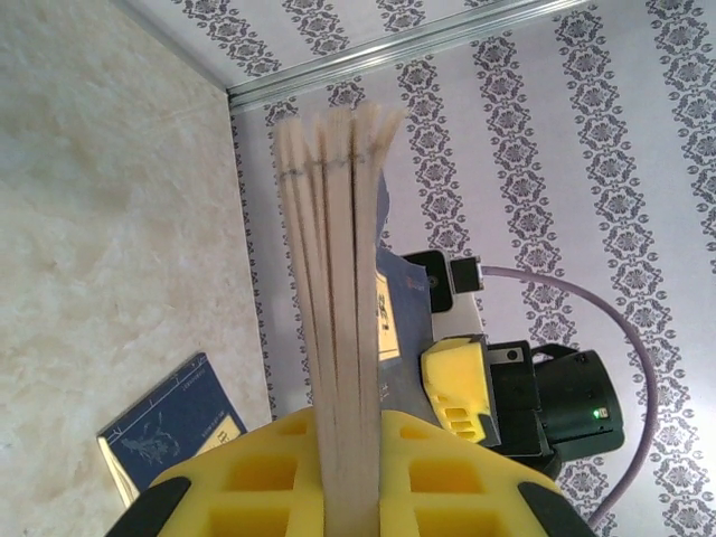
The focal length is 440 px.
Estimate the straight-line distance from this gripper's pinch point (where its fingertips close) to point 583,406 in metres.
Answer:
0.260

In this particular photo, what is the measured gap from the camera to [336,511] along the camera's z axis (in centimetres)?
7.1

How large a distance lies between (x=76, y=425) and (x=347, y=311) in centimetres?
43.0

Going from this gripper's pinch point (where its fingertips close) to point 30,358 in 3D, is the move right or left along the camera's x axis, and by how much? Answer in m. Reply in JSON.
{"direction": "left", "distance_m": 0.269}

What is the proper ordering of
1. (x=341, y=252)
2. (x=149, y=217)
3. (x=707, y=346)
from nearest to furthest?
(x=341, y=252) < (x=149, y=217) < (x=707, y=346)

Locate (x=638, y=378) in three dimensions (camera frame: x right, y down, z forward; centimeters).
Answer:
(44.4, 16.4, 67.2)

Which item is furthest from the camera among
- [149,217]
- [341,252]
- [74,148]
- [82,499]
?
[149,217]

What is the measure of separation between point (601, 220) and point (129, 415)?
0.709 meters

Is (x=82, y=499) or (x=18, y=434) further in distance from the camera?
(x=82, y=499)

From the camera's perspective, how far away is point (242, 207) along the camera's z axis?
782 millimetres

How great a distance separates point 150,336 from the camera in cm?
50.5

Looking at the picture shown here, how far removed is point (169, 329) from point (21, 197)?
0.714ft

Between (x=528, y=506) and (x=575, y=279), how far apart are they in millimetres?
725

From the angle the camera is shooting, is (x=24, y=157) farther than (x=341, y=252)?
Yes

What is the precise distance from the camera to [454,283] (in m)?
0.284

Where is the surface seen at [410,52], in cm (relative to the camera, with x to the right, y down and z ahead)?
(10.7, -39.5, 78.5)

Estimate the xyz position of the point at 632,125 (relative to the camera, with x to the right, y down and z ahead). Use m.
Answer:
(0.445, -0.231, 0.687)

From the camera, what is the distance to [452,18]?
74.7 centimetres

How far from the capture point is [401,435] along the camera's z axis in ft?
0.257

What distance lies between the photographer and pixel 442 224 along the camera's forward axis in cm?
76.3

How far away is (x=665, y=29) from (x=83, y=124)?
0.835 metres

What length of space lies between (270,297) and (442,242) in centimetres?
33.5

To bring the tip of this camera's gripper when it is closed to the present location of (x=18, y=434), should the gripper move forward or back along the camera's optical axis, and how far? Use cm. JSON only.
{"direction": "forward", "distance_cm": 25.1}

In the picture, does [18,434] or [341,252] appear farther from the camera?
[18,434]

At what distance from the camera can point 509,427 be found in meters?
0.241

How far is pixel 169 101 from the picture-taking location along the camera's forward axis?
0.627 meters

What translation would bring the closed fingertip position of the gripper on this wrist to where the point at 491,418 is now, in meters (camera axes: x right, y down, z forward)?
(0.066, 0.035, 0.113)
